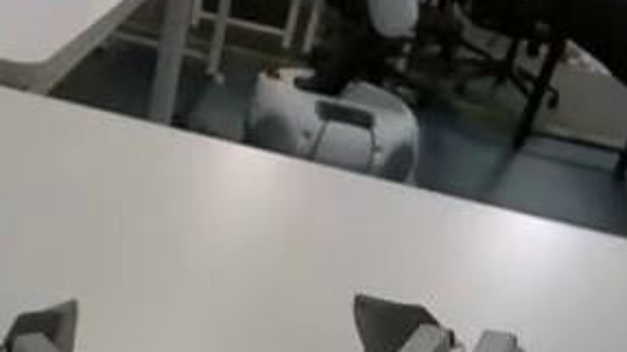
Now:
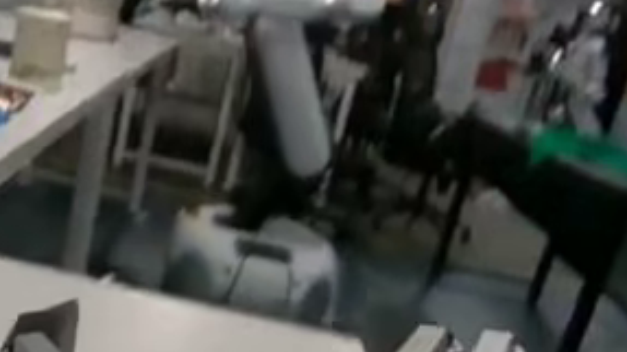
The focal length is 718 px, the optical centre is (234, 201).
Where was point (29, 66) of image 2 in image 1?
out of view
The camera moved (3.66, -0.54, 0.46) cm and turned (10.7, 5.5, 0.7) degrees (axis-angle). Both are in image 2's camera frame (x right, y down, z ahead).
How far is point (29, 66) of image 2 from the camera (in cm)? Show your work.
Match in image 1: out of view, so can't triangulate
Estimated depth ≈ 123.1 cm
